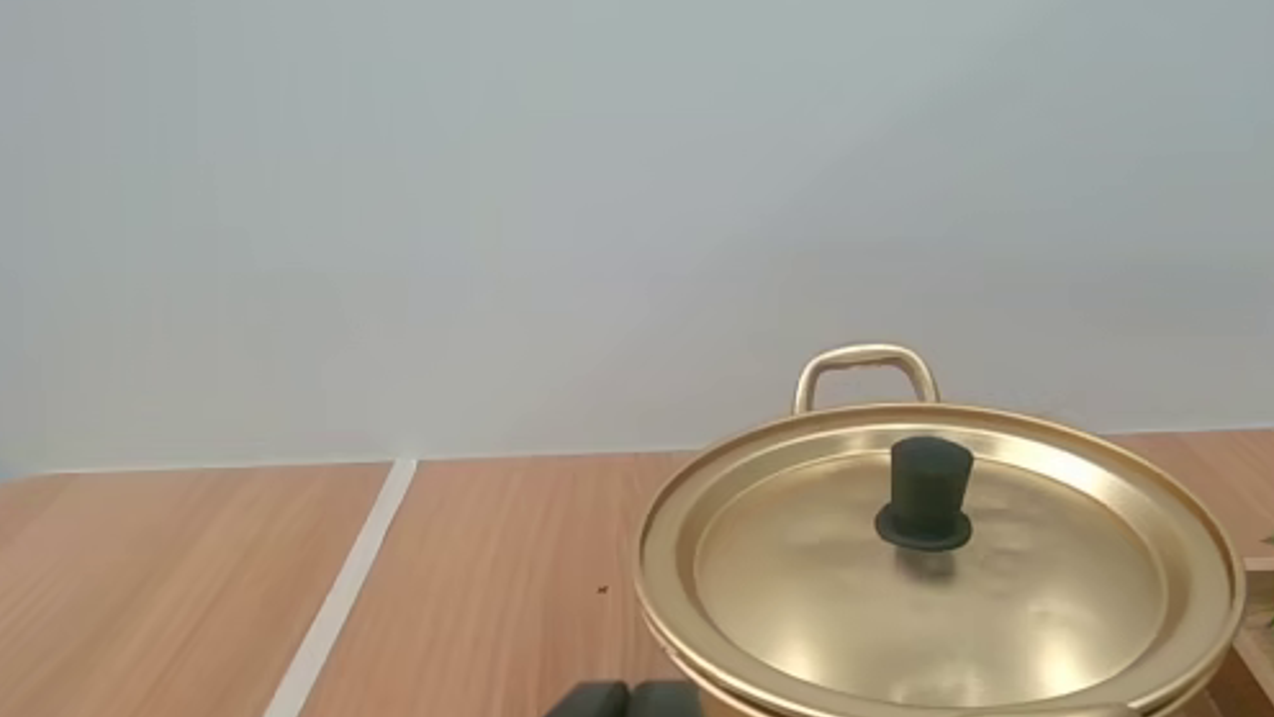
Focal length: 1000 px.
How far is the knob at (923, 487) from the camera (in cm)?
28.0
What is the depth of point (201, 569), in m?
0.417
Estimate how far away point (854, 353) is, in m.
0.366
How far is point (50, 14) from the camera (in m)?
0.386
